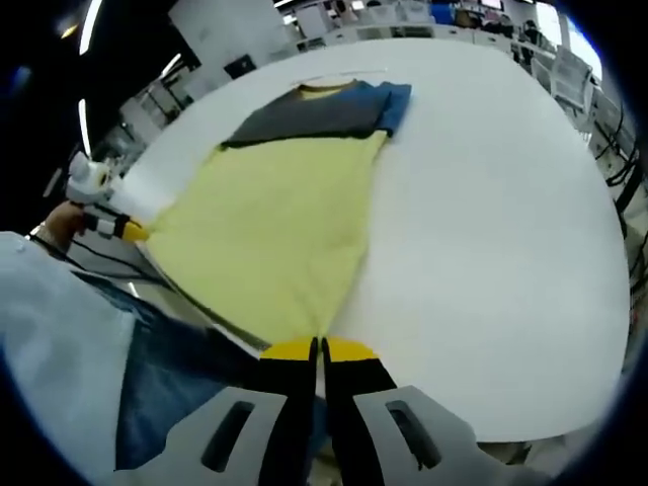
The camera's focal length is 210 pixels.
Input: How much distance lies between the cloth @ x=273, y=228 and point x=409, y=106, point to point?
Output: 0.260 m
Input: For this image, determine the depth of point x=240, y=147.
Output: 0.345 m
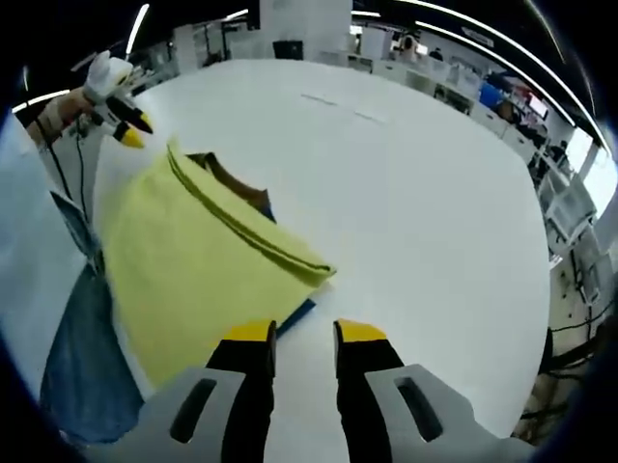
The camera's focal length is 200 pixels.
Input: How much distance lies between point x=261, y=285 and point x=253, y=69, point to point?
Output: 1.124 m
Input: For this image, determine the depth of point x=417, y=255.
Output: 0.188 m
